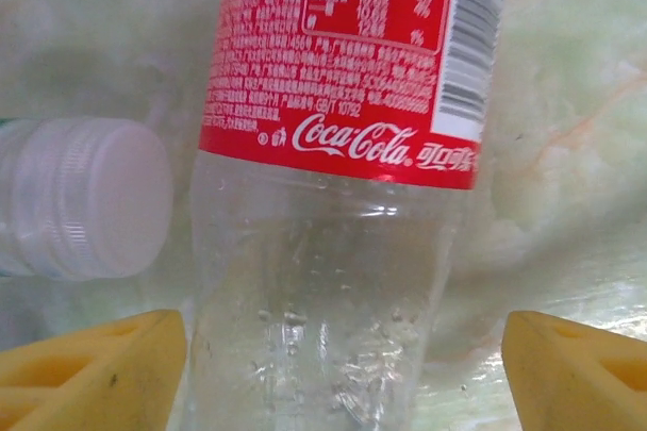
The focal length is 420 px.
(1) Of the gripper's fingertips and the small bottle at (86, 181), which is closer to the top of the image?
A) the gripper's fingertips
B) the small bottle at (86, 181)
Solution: B)
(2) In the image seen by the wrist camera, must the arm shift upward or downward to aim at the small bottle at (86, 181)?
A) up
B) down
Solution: A)
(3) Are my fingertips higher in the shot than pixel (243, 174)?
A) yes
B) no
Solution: B)
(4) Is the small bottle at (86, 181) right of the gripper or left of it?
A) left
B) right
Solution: A)
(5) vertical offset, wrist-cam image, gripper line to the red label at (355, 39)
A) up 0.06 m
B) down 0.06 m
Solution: A)
